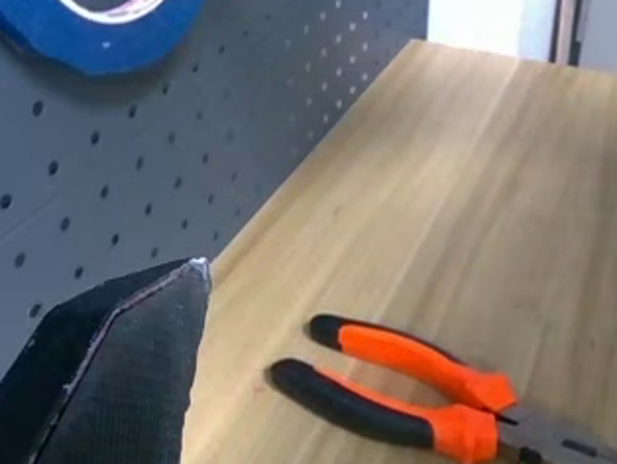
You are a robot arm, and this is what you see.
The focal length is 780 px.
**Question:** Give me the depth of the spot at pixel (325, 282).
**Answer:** ~405 millimeters

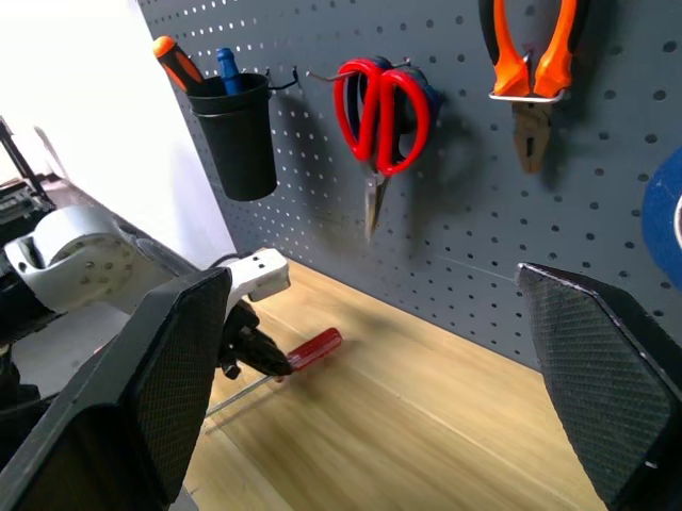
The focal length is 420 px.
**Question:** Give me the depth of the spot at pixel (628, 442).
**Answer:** ~66 millimeters

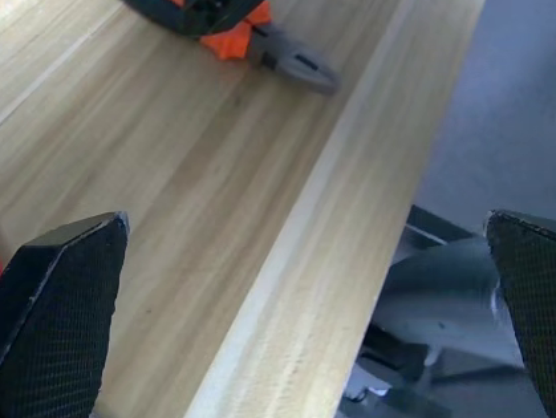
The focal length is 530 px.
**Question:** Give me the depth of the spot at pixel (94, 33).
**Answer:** ~274 millimeters

